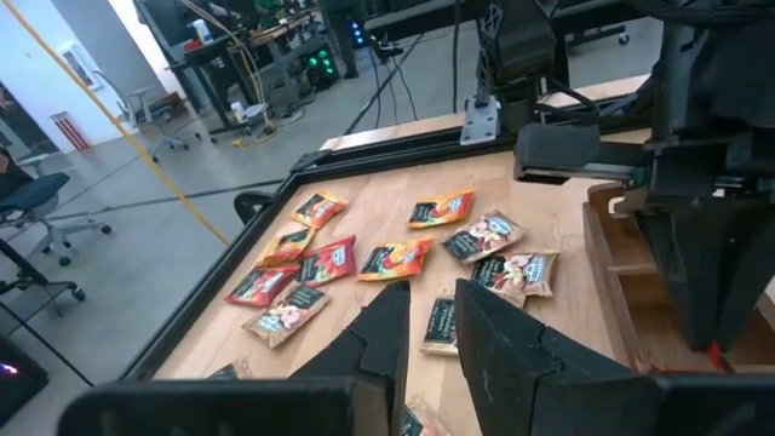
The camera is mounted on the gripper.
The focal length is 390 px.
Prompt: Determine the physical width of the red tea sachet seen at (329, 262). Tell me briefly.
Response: I'd estimate 6.8 centimeters.

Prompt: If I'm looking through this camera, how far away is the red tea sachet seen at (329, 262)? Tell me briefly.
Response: I'd estimate 44.8 centimeters.

